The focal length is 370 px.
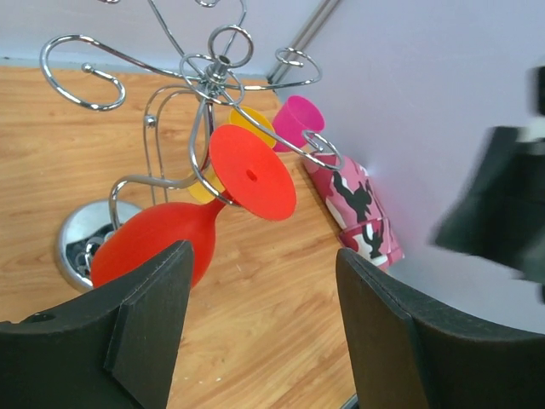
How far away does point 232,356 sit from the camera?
20.49 inches

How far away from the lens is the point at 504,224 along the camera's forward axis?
256 mm

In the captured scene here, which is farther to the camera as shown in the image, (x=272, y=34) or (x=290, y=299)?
(x=272, y=34)

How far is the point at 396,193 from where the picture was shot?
2.794 ft

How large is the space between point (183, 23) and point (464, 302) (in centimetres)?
81.6

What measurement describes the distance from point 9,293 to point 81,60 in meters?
0.44

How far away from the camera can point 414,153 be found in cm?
80.5

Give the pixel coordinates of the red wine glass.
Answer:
(152, 243)

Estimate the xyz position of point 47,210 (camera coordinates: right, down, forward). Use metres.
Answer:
(-0.302, 0.008, 0.482)

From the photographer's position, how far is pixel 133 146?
2.021 ft

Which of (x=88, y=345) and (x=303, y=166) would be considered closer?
(x=88, y=345)

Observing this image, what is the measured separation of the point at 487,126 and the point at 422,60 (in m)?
0.19

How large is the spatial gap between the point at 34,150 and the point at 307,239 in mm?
489

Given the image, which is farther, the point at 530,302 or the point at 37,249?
the point at 530,302

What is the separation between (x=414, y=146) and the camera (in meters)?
0.80

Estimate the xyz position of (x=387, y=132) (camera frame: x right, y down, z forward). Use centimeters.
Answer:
(26.1, -16.3, 83.8)

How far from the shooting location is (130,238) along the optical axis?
10.67 inches

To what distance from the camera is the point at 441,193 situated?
0.78m
